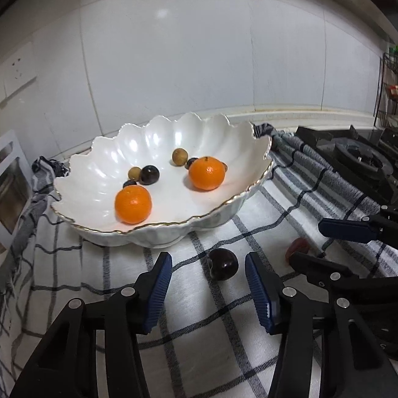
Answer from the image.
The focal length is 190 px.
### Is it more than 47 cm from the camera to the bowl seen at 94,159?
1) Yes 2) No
2)

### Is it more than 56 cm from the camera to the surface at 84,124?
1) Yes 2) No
2)

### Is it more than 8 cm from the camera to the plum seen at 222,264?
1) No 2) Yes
2)

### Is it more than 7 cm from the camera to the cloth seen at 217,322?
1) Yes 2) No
1)

